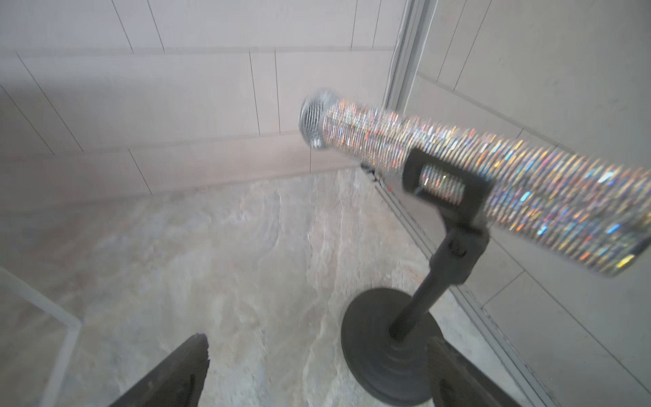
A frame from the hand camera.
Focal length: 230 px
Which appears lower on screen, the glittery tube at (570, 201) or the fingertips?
the fingertips
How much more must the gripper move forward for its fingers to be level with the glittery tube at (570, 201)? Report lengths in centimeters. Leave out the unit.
2.4
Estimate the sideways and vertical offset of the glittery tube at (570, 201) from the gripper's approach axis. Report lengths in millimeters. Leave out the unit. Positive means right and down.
+104, -51
